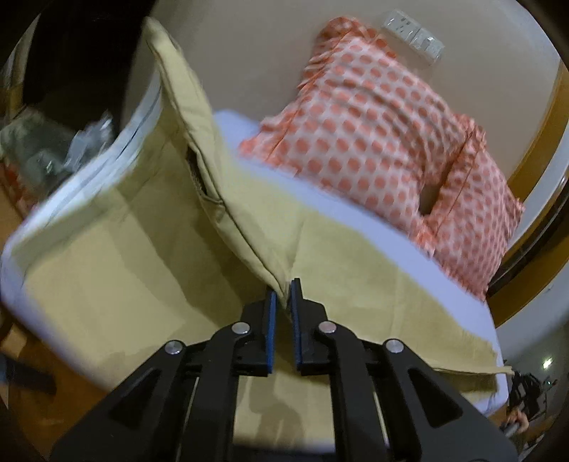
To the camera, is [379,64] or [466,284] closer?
[379,64]

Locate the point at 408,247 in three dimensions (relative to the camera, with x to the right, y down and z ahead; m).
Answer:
(0.297, 0.035, 0.456)

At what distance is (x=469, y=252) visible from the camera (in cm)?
45.5

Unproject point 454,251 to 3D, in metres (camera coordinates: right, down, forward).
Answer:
(0.477, 0.051, 0.470)

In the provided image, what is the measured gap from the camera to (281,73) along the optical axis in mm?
469

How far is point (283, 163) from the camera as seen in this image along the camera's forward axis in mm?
407

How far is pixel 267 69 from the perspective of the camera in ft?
1.532

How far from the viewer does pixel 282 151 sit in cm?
40.5

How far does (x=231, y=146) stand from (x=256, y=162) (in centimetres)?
6.4

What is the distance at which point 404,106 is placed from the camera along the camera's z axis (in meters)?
0.384

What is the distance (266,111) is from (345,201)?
34.0cm

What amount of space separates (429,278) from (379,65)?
1.670ft

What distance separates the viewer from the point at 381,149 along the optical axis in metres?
0.406

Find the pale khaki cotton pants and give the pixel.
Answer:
(142, 270)

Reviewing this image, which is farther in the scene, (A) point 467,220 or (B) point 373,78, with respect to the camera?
(A) point 467,220

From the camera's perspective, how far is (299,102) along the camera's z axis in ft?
1.371

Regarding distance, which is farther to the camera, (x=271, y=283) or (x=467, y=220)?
(x=467, y=220)

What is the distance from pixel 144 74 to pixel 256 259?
795 millimetres
